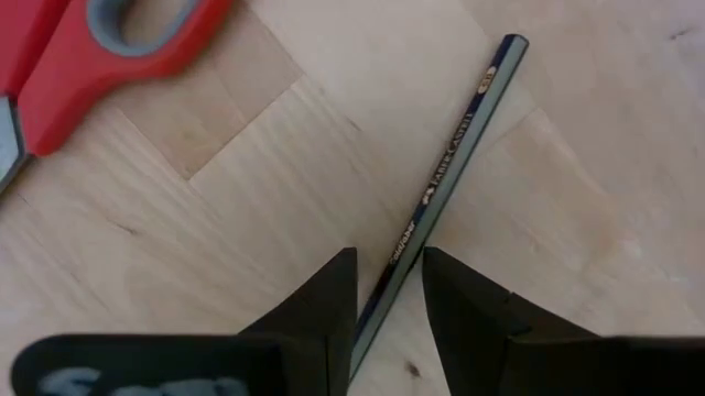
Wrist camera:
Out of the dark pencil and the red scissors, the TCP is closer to the dark pencil.
